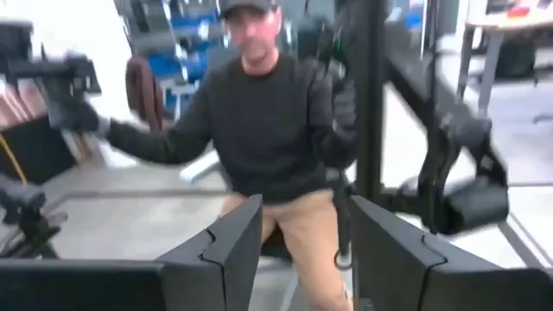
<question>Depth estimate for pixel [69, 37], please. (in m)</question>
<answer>2.66</answer>
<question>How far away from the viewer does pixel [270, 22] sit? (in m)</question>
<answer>0.80</answer>
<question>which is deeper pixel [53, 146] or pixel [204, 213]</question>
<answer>pixel [53, 146]</answer>
